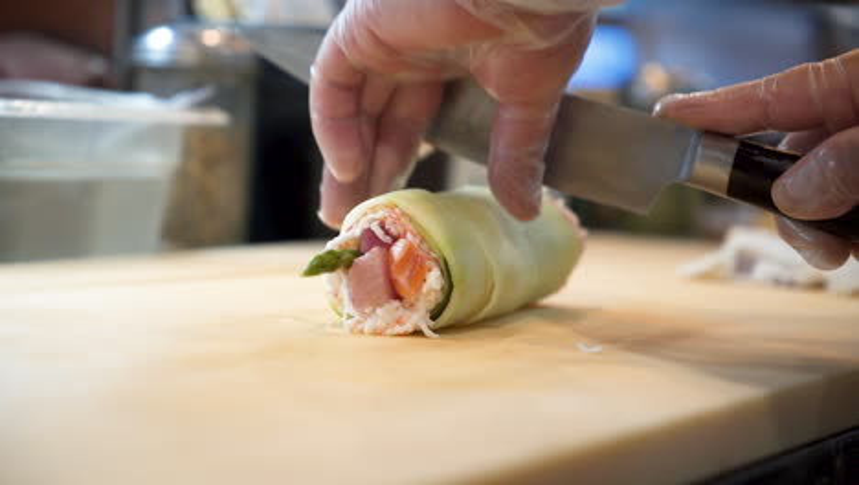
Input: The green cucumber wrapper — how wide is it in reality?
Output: 5.0 cm.
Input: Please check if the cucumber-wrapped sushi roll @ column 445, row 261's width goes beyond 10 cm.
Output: No.
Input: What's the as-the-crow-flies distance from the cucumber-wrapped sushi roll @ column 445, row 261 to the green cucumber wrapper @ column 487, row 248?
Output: 2.5 cm.
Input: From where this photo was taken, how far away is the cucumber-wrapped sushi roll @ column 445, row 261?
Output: 52.6 cm.
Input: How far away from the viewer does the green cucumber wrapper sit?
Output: 54.4 cm.
